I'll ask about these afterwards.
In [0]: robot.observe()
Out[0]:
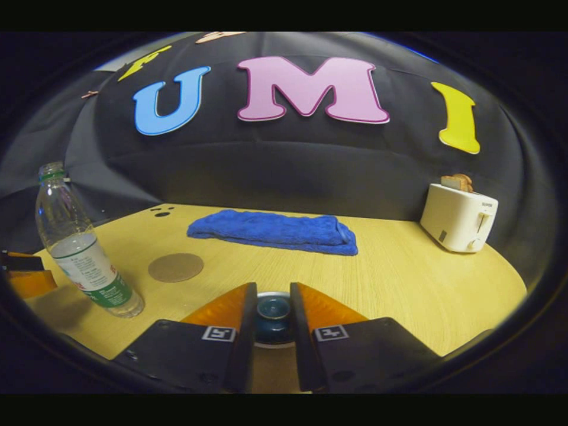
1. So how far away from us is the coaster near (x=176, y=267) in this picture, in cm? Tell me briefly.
Depth: 27.2 cm.
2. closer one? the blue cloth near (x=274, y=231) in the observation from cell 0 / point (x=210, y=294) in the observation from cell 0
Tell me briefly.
point (x=210, y=294) in the observation from cell 0
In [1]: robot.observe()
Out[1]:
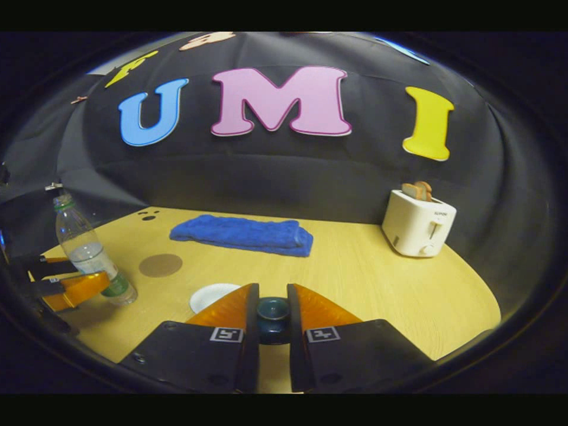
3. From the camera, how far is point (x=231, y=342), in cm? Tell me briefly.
Roughly 5.8 cm from the viewpoint.
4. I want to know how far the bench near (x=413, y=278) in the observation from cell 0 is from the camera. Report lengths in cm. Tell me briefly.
The camera is 24.5 cm from the bench near (x=413, y=278) in the observation from cell 0.
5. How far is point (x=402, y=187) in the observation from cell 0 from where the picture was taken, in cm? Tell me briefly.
Depth: 48.0 cm.
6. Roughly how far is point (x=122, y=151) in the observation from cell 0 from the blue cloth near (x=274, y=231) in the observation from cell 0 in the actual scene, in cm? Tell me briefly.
Straight line: 69.5 cm.
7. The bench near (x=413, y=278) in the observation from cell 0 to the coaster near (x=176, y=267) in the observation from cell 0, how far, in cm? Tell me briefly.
Around 38.9 cm, point to point.
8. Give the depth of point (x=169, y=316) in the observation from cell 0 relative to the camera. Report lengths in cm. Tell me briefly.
About 16.3 cm from the camera.
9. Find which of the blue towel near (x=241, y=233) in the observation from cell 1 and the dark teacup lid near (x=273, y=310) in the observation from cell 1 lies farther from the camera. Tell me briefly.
Looks like the blue towel.
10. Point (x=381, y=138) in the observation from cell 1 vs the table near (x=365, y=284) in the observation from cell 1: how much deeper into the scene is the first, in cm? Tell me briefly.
Estimated 14.6 cm.
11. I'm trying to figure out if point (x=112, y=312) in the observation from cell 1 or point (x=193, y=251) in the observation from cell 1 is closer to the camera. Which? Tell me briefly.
Point (x=112, y=312) in the observation from cell 1 is closer to the camera.
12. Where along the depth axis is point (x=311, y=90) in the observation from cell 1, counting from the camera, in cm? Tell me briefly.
About 42.3 cm.
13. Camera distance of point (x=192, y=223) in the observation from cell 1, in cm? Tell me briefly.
Close to 50.6 cm.
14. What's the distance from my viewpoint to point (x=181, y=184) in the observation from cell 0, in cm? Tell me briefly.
61.6 cm or so.
